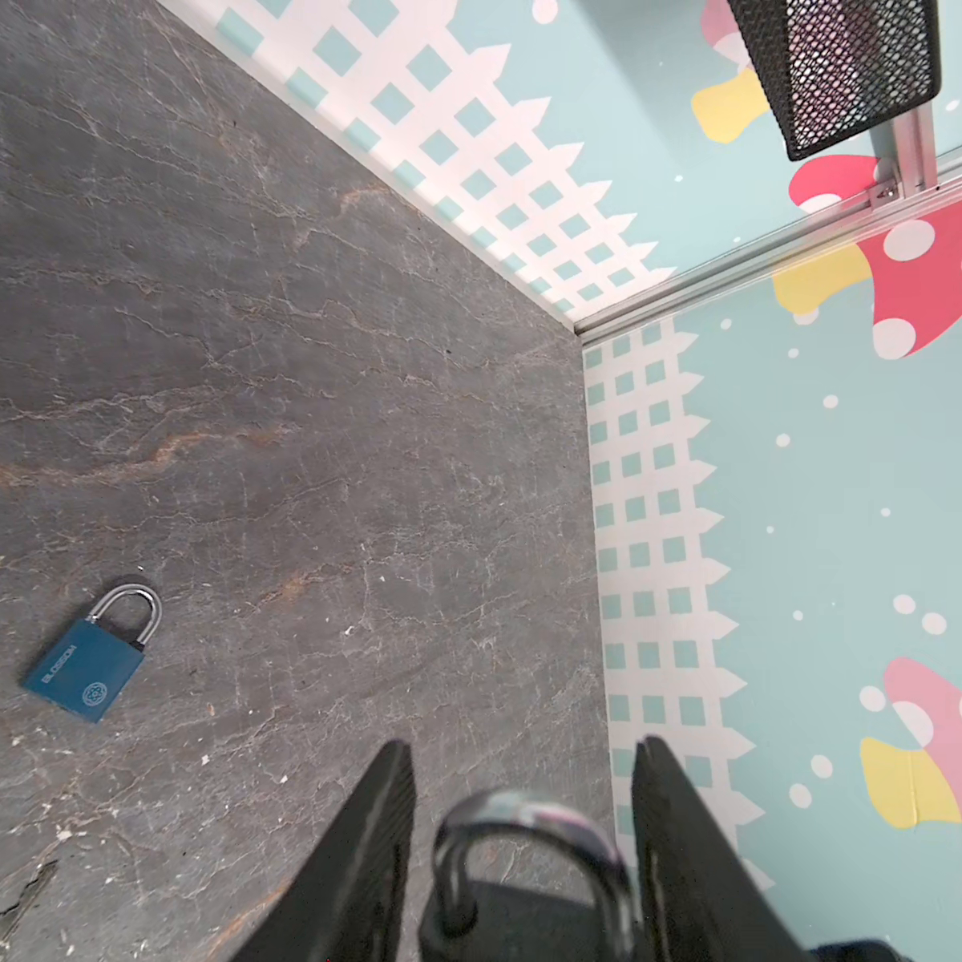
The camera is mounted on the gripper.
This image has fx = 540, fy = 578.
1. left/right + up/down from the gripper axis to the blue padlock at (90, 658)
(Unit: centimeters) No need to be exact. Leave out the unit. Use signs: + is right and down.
-21, 11
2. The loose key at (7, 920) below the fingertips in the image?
yes
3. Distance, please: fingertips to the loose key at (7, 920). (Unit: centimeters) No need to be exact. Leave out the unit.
30
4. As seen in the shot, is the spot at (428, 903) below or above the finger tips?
below
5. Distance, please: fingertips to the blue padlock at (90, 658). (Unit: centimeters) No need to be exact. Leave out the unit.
28
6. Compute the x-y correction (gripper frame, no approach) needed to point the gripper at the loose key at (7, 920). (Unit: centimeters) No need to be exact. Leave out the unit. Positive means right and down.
-23, 19
